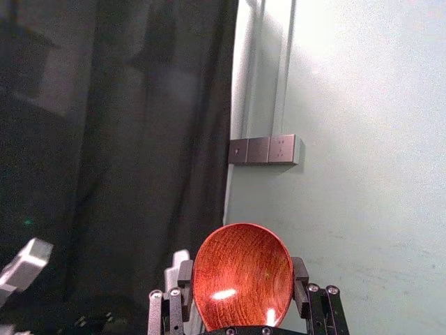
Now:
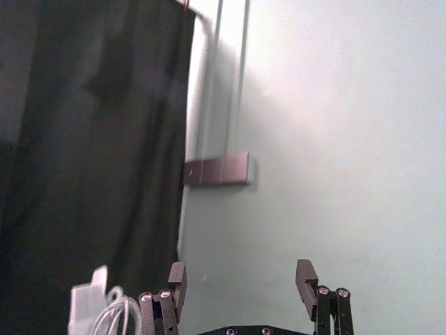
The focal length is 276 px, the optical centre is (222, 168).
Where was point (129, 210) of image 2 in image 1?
[179, 186]
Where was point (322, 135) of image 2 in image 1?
[374, 119]
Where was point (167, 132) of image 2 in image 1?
[213, 111]
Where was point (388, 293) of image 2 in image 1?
[435, 279]
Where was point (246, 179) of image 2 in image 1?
[292, 160]
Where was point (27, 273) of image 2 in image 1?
[97, 241]
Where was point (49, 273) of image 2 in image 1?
[114, 241]
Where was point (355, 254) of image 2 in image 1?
[401, 239]
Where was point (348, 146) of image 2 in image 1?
[402, 132]
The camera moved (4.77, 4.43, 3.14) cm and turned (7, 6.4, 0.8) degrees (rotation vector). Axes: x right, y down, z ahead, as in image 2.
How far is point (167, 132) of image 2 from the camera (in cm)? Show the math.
Same point in image 1: (213, 111)
Lens distortion: small
Corrected for the turn = (213, 111) rotated by (-7, -6.4, -0.8) degrees = (182, 145)
Disparity in x = 182 - 167 = 15 px
Pixels from centre = 182 - 222 = -40 px
Depth = (focal length · move right - pixels from centre · move ahead) / disparity = (276 · 4.77 - (-40) · 3.14) / 15 = (1316.52 - (-125.6)) / 15 = 1442.12 / 15 = 96.1 cm
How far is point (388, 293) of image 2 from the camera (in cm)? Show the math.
Same point in image 1: (435, 279)
Lens distortion: small
Corrected for the turn = (435, 279) rotated by (-7, -6.4, -0.8) degrees = (401, 307)
Disparity in y = 307 - 293 = 14 px
Pixels from centre = 307 - 168 = 139 px
Depth = (focal length · move down - pixels from centre · move ahead) / disparity = (276 · 4.43 - 139 · 3.14) / 14 = (1222.68 - 436.46) / 14 = 786.22 / 14 = 56.2 cm
